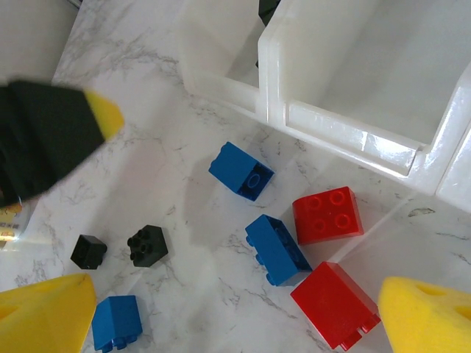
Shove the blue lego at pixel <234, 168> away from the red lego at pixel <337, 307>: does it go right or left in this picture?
left
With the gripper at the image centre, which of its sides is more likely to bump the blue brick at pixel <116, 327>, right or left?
left
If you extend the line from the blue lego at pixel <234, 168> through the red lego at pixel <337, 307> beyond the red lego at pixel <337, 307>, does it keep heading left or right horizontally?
right
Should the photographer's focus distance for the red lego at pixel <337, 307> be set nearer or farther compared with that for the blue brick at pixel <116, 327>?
nearer
